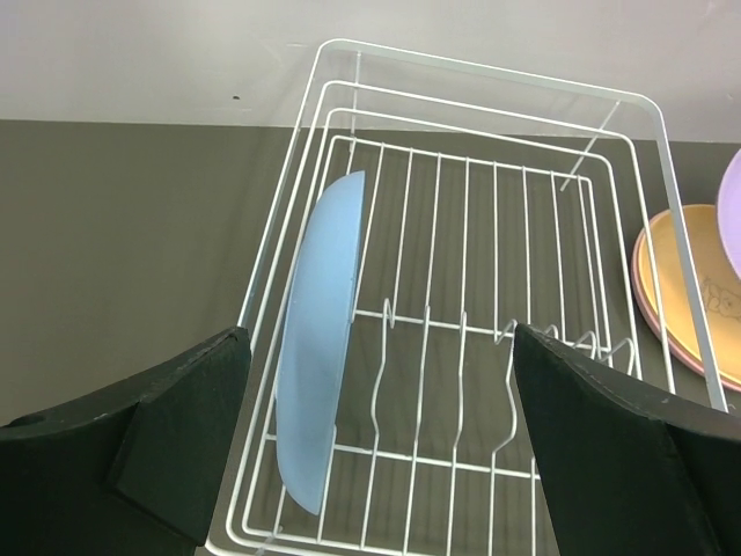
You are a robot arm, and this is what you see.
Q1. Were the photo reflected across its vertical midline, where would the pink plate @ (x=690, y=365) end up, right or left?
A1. Left.

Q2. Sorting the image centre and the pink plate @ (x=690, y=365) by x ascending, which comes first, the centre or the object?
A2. The centre.

